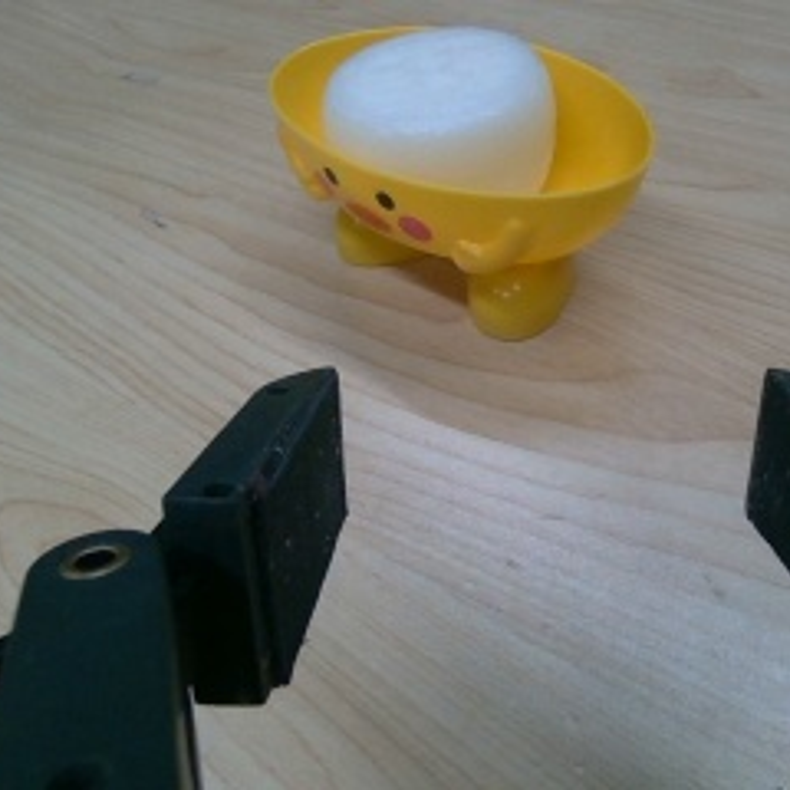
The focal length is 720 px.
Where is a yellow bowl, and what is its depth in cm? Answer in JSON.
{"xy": [501, 232], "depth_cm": 17.8}
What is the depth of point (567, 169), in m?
0.21
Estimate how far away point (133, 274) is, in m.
0.25
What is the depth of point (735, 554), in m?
0.17
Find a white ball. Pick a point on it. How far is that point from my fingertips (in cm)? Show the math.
Where the fingertips would meet: pixel (545, 436), depth ~ 11.2 cm
White ball: pixel (439, 97), depth ~ 18.8 cm
Ahead = object depth - fingertip depth = 18.8 - 11.2 = 7.6 cm
Right of the fingertips ~ -2.2 cm
Down from the fingertips ~ -8.5 cm
Straight-line distance = sqrt(ahead**2 + right**2 + down**2) = sqrt(7.6**2 + (-2.2)**2 + (-8.5)**2) = 11.6 cm
